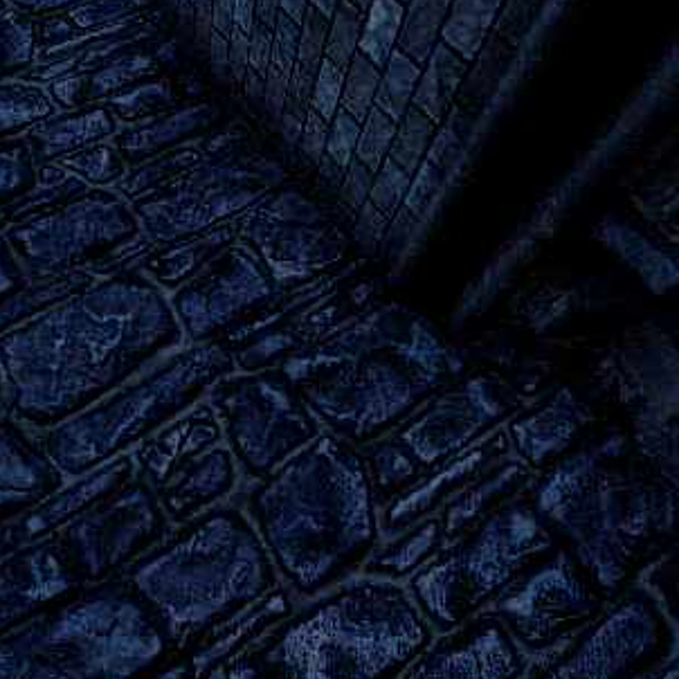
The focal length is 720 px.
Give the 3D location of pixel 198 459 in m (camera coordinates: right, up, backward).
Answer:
(-0.71, -0.58, -3.60)

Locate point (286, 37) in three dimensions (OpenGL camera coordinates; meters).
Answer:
(-0.28, 1.60, -3.62)

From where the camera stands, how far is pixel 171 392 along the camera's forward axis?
12.1 feet

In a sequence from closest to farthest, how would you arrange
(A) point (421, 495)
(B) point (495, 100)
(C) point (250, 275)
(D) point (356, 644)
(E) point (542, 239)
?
(B) point (495, 100) < (E) point (542, 239) < (D) point (356, 644) < (A) point (421, 495) < (C) point (250, 275)

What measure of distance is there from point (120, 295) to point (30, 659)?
5.78 feet

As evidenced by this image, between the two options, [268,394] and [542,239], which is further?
[268,394]

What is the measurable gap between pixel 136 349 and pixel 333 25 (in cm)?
192

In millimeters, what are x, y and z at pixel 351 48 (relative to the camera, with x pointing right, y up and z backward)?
(53, 1368, -3276)

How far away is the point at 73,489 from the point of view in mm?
3401

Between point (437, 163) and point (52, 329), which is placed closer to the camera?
point (437, 163)

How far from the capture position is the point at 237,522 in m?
3.53

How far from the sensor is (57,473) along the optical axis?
341cm

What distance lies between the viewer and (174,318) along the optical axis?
385cm

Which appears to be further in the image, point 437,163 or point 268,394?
point 268,394

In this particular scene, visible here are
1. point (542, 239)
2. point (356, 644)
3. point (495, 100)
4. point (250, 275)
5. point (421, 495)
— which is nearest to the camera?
point (495, 100)

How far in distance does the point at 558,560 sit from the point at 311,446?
1.26 metres

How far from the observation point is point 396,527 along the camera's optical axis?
3705mm

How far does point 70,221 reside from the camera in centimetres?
393

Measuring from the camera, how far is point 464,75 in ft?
9.38

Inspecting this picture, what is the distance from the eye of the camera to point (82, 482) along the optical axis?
342 cm

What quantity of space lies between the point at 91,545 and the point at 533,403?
7.79 feet

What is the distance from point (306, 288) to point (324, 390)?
1.95 ft

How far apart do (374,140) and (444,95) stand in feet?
1.96
